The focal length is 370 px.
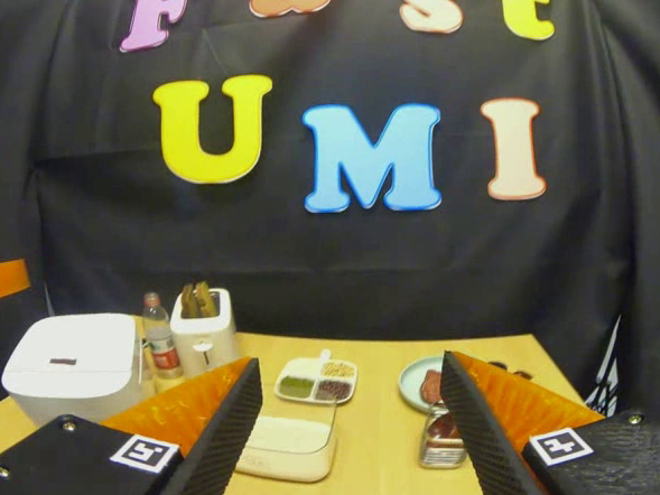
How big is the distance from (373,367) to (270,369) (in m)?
0.222

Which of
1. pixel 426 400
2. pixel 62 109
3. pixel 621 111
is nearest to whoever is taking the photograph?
pixel 426 400

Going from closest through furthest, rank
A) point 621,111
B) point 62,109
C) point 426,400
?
point 426,400 < point 621,111 < point 62,109

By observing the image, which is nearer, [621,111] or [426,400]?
[426,400]

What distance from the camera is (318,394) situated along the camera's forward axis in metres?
0.628

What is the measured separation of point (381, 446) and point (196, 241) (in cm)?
71.3

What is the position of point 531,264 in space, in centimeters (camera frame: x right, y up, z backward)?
(53.9, -6.5, -85.5)

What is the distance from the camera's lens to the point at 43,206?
85.1cm

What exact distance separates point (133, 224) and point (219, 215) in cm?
26.3

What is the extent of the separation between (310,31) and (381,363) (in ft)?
3.058

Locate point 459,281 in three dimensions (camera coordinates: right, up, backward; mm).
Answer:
(341, -108, -900)

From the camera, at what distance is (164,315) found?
25.56 inches

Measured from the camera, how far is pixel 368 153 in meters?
0.849

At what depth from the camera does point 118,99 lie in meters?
0.799

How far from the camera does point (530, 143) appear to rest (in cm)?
80.1

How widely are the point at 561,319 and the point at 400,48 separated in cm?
94.2

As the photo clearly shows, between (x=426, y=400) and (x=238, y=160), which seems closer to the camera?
(x=426, y=400)

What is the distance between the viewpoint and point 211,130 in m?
0.833

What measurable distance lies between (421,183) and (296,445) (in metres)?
0.715

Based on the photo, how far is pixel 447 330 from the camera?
0.933 m

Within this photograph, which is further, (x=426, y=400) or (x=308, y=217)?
(x=308, y=217)

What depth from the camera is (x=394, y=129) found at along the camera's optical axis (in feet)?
2.723

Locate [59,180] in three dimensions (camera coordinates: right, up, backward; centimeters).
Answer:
(-82.1, 20.0, -84.0)
